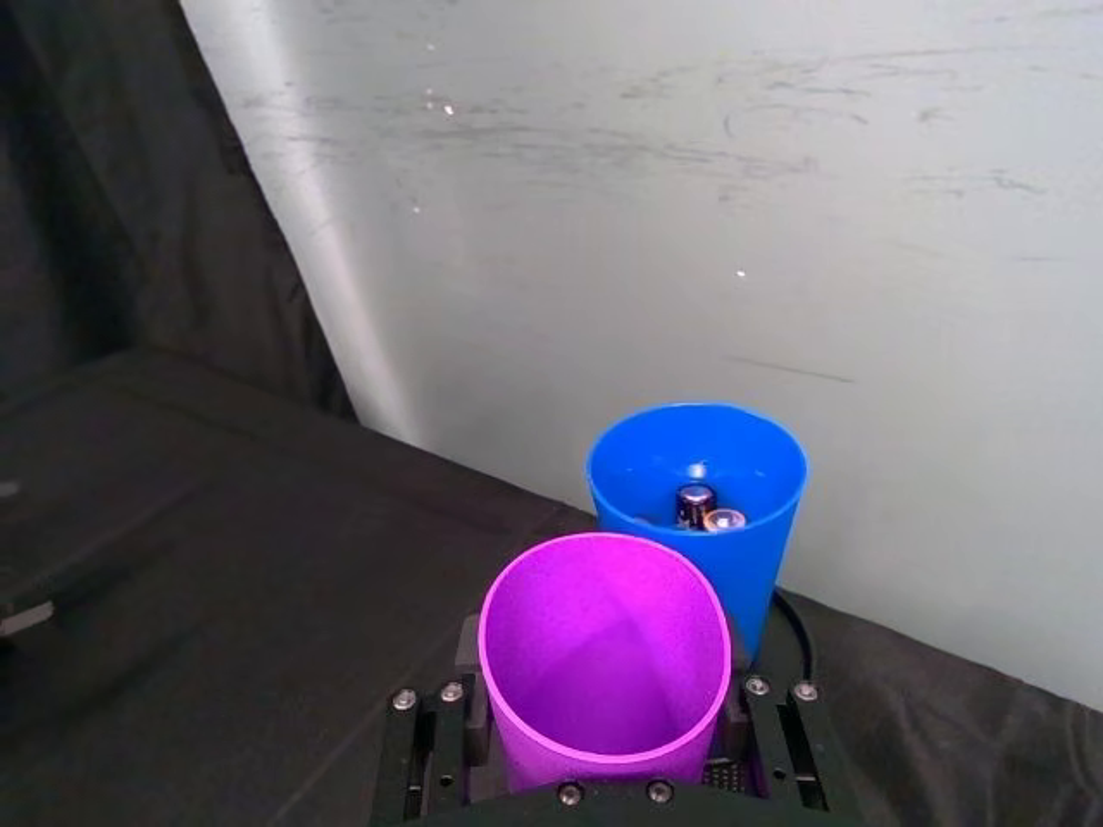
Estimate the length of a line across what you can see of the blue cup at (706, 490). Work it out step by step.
Real span ≈ 6.6 cm
Edges: (624, 421), (782, 554)
Span in the image = √((782 − 624)² + (554 − 421)²) = 207 px
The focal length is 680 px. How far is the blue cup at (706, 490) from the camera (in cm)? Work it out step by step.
Depth = focal length × real span ÷ span in the image = 680 × 6.6 ÷ 207 = 21.7 cm
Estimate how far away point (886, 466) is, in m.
0.630
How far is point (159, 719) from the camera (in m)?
0.357
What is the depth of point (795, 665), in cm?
23.3
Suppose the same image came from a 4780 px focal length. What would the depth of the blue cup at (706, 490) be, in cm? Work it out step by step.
Depth = focal length × real span ÷ span in the image = 4780 × 6.6 ÷ 207 = 152.4 cm
